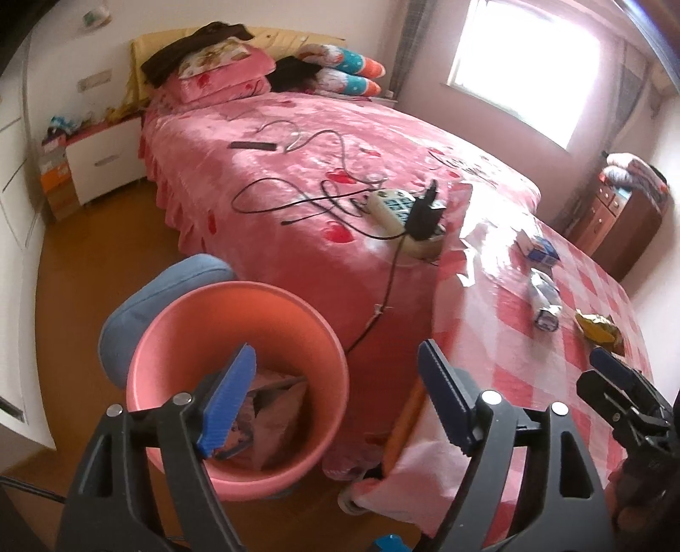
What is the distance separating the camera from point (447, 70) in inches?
76.07

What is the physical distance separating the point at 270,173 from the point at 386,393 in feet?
1.59

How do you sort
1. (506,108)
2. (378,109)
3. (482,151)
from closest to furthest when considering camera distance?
1. (482,151)
2. (378,109)
3. (506,108)

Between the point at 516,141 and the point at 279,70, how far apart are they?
88.48 inches

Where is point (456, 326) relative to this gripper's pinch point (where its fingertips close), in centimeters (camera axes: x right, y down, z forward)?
(8.7, 0.1, 4.2)

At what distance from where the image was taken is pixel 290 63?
149.6cm

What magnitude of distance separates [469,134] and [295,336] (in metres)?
2.83

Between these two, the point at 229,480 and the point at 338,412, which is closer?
the point at 229,480

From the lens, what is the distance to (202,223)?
21.97 inches

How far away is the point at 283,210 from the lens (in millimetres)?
433

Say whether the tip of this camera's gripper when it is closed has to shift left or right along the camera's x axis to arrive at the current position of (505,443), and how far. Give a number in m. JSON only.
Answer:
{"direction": "right", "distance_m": 0.046}

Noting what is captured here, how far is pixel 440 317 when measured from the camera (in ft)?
0.66

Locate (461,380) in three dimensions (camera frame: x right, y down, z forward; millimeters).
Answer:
(45, 37, 81)

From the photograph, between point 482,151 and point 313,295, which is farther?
point 482,151

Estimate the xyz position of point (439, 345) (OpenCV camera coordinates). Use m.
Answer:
(0.076, 0.050, 0.177)

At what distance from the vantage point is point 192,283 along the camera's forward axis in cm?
31.4

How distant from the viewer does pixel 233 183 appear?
19.62 inches

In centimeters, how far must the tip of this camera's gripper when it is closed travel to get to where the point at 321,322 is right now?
13.5

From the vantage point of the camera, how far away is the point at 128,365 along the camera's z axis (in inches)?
9.47

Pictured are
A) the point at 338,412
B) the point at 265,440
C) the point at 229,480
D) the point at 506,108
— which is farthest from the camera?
the point at 506,108

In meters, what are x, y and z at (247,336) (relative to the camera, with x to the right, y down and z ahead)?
(-0.112, 0.075, 0.311)

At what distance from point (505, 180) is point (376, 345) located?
111.9 cm

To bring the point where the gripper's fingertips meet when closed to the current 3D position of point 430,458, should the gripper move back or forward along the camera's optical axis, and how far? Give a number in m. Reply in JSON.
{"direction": "back", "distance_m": 0.022}

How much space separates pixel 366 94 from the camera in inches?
71.12

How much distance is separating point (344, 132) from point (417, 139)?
0.37 meters

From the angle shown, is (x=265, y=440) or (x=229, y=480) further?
(x=265, y=440)

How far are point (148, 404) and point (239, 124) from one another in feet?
3.24
